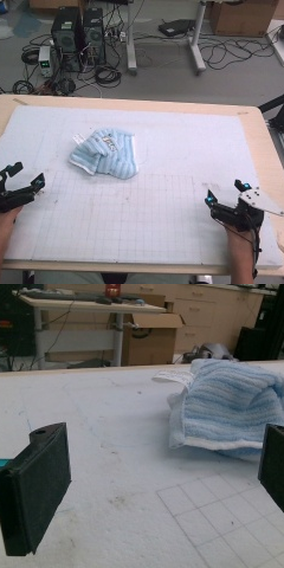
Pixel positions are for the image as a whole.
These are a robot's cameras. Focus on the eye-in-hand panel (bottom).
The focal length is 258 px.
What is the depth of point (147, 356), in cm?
251.5
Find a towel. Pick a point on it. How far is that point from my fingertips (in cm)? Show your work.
Where the fingertips would meet: at (161, 443), depth ≈ 11.4 cm
Towel: at (245, 406), depth ≈ 22.9 cm
Forward = object depth - fingertip depth = 22.9 - 11.4 = 11.5 cm
Right of the fingertips ≈ 8.5 cm
Down from the fingertips ≈ -2.5 cm
Distance = √(forward² + right² + down²) = √(11.5² + 8.5² + (-2.5)²) = 14.5 cm
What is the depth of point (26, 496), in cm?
6.7
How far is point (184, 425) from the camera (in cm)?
21.6
